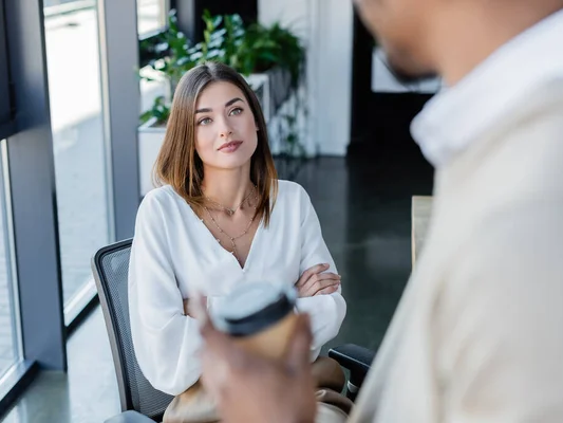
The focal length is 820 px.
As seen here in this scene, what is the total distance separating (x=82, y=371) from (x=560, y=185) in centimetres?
334

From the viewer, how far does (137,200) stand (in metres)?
4.56

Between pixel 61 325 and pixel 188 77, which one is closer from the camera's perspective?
pixel 188 77

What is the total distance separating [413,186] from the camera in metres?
6.55

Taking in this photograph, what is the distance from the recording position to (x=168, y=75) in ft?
14.4

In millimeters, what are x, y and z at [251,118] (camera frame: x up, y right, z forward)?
(249, -80, 2204)

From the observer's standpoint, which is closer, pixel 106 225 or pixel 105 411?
pixel 105 411

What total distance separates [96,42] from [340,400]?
3.18 meters

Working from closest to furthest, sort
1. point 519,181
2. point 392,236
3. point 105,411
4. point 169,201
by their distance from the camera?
point 519,181 → point 169,201 → point 105,411 → point 392,236

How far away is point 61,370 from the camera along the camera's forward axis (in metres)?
3.53

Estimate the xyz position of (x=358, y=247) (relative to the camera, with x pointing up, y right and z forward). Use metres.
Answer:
(-0.23, 0.49, 5.17)

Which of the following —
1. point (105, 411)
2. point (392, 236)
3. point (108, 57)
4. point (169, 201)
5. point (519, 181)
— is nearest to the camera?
point (519, 181)

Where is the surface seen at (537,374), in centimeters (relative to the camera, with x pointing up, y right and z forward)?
(-9, 13, 43)

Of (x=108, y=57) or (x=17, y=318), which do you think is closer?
(x=17, y=318)

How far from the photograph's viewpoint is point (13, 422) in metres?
3.14

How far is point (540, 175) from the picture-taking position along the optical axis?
0.45 meters

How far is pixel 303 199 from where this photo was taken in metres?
2.17

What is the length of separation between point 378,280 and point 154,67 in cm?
174

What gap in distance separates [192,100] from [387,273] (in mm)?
2835

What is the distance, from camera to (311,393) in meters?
0.66

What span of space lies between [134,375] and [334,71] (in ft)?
18.3

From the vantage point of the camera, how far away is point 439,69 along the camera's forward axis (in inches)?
22.8

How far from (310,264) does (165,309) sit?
408 millimetres
